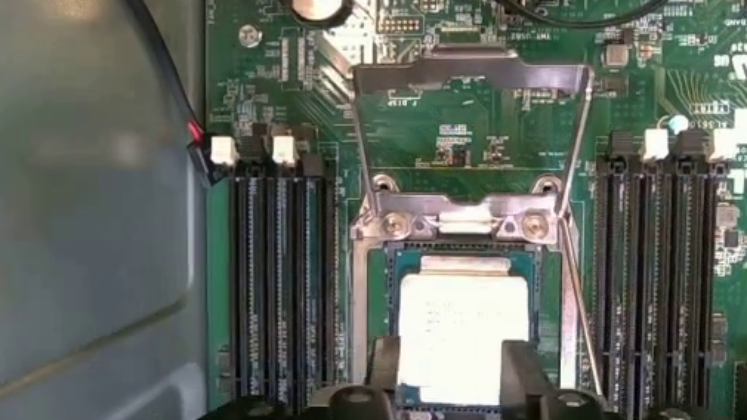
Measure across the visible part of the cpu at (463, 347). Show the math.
Actual span ≈ 4.3 cm
Endpoints: (461, 404), (466, 275)
Span in pixels = sqrt((466 - 461)^2 + (404 - 275)^2) = 129 px
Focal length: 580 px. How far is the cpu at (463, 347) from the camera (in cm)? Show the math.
Depth = focal length * actual span / span in pixels = 580 * 4.3 / 129 = 19.3 cm
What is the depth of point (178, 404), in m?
0.194
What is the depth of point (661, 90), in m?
0.190
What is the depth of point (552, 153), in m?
0.194
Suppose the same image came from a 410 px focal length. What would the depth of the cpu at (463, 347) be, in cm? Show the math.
Depth = focal length * actual span / span in pixels = 410 * 4.3 / 129 = 13.7 cm
